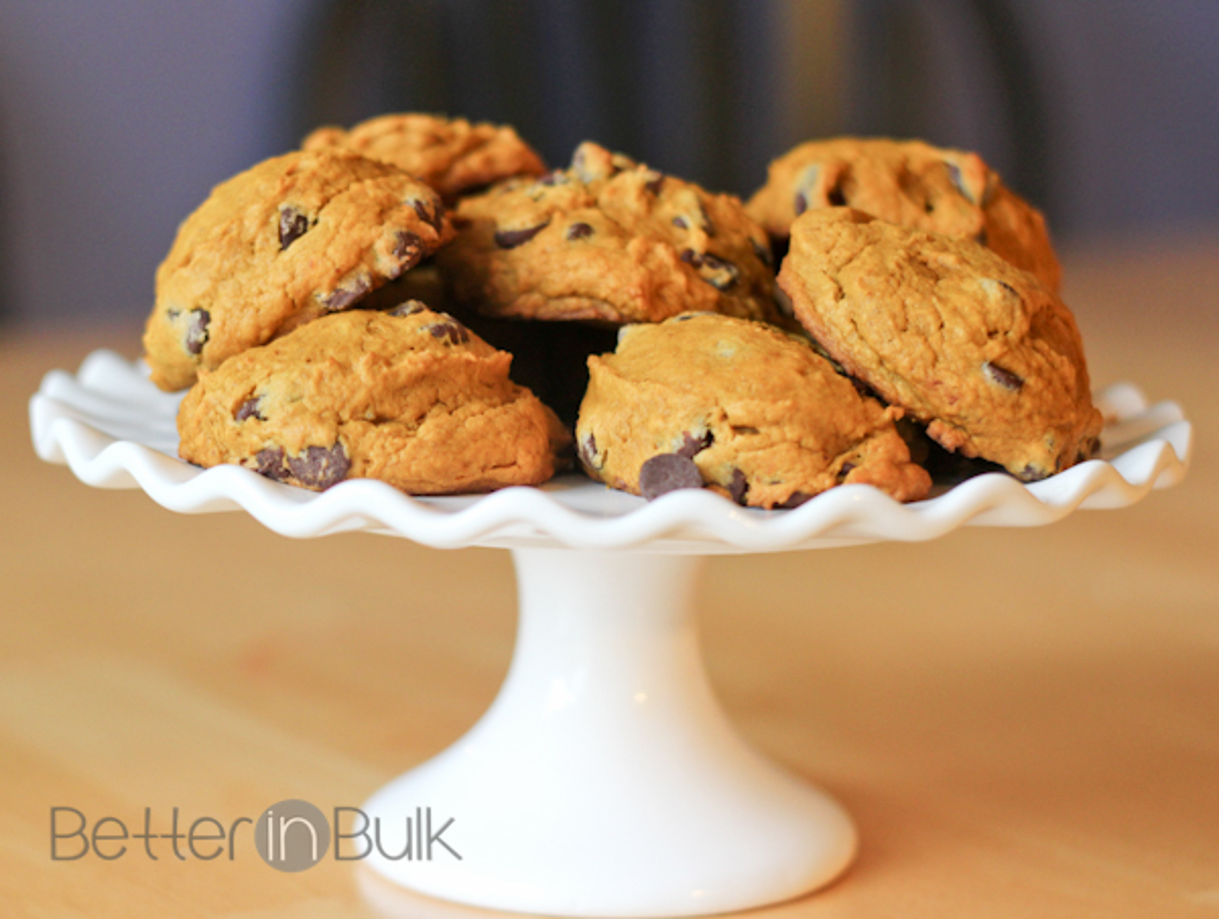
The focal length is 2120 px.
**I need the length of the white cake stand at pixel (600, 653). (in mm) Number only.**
249

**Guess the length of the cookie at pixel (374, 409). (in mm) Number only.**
72

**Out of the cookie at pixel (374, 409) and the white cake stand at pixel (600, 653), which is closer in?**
cookie

